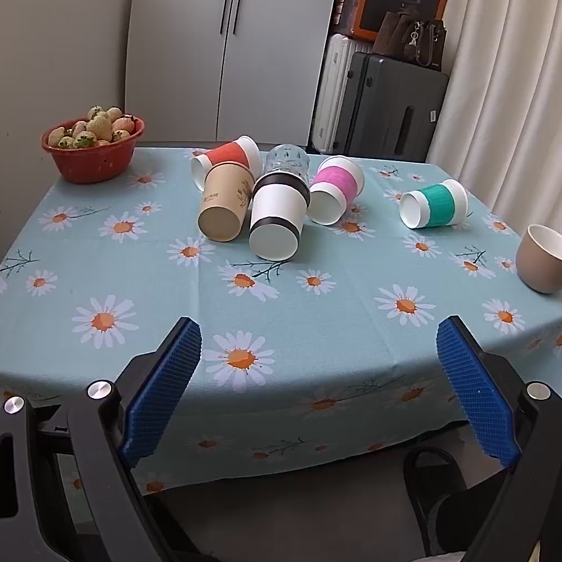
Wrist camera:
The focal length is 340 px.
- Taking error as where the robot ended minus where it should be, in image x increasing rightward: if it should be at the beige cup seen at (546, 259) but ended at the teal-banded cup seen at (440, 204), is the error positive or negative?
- Negative.
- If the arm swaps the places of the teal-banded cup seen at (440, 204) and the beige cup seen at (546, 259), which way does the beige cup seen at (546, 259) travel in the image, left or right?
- Left.
